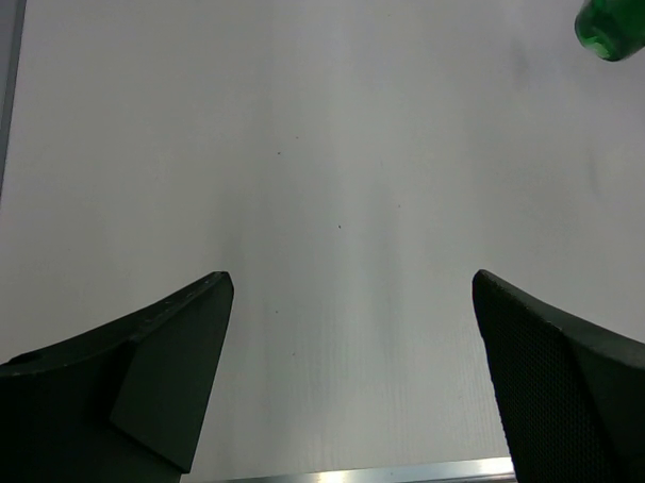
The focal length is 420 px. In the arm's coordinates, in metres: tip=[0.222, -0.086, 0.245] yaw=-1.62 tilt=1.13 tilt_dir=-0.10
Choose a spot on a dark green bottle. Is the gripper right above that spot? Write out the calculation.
Dark green bottle: pixel (628, 6)
Spot straight below the gripper: (327, 314)
Offset right in the picture ≈ 0.202 m
Offset up in the picture ≈ 0.202 m
Picture right, in the arm's axes = (cos(yaw), sin(yaw)) = (cos(-1.62), sin(-1.62)) = (-0.049, -0.999)
Picture up, in the arm's axes = (-sin(yaw), cos(yaw)) = (0.999, -0.049)
Move = offset right × picture right + offset up × picture up = 0.202 × (-0.049, -0.999) + 0.202 × (0.999, -0.049) = (0.192, -0.212) m
Target = tip + move = (0.222, -0.086) + (0.192, -0.212) = (0.414, -0.298) m
Length of the move = √(0.192² + (-0.212)²) = 0.286 m
Lined up (within 0.02 m)? 0.286 ≥ 0.02, so no
